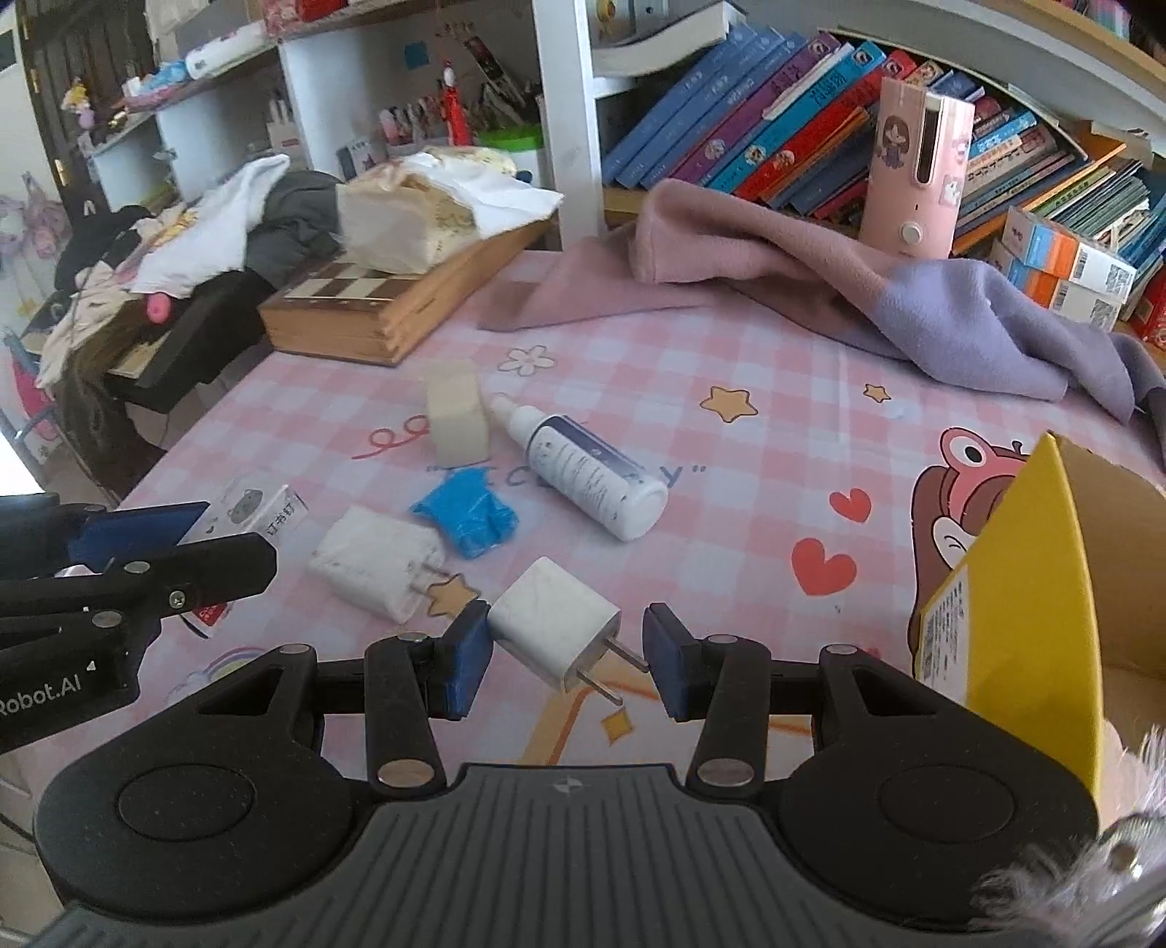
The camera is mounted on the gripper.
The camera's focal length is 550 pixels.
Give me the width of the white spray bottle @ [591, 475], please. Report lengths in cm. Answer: 3.2 centimetres
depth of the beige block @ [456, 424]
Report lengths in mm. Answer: 290 millimetres
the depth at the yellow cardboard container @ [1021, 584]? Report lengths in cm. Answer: 12.6 centimetres
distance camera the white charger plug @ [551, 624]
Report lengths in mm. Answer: 132 millimetres
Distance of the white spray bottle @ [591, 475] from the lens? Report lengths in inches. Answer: 10.2 inches
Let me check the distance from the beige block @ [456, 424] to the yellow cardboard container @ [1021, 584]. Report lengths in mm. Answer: 269 millimetres
